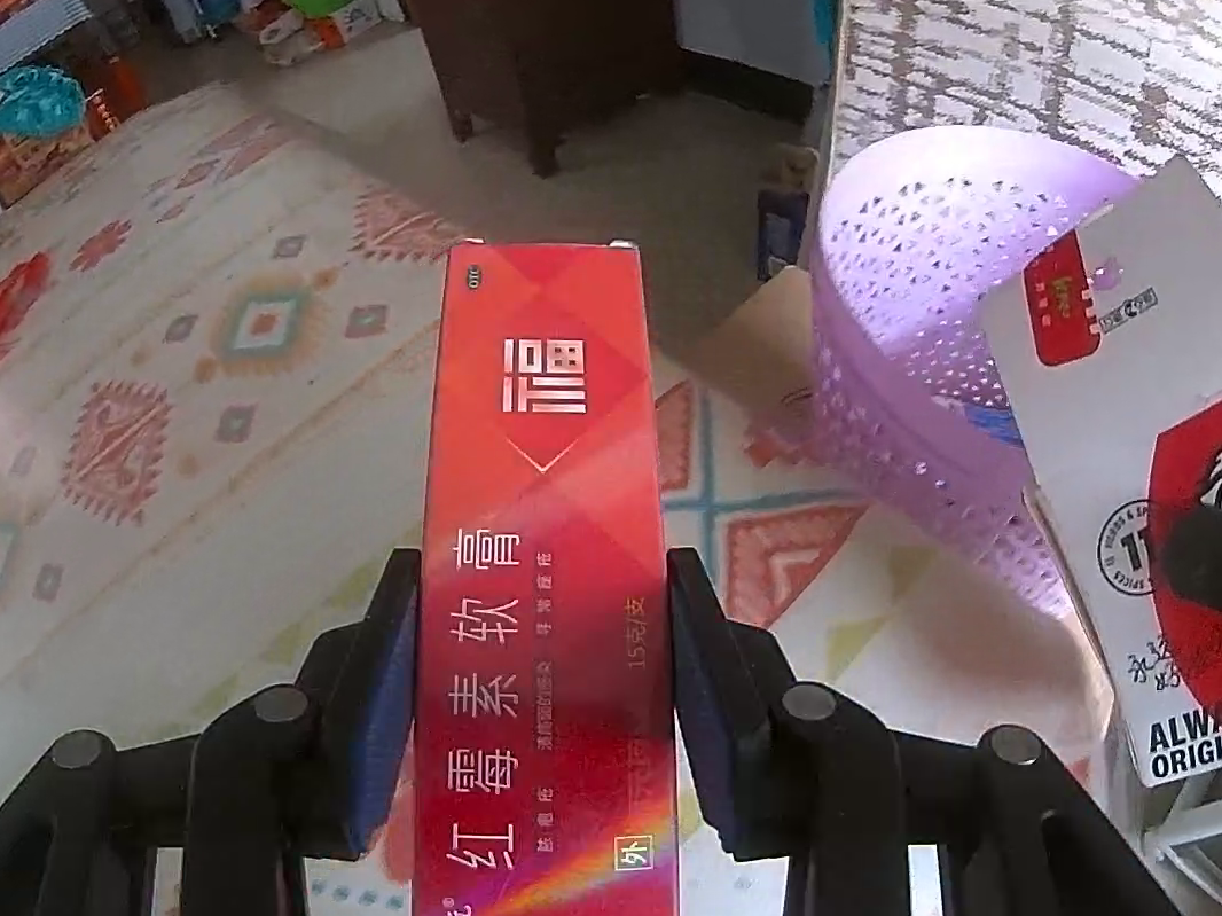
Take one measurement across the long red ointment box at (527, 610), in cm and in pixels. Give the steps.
Physical size ≈ 3.8 cm
Edge pixels: (421, 612), (666, 608)
Size in pixels = √((666 − 421)² + (612 − 608)²) = 245 px
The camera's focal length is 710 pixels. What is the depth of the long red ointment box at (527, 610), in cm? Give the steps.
Depth = focal length × physical size / size in pixels = 710 × 3.8 / 245 = 11.0 cm
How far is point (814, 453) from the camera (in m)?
0.220
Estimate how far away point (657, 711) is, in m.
0.097
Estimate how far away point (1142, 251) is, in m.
0.098
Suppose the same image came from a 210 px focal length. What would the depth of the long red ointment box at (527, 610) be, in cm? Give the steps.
Depth = focal length × physical size / size in pixels = 210 × 3.8 / 245 = 3.3 cm
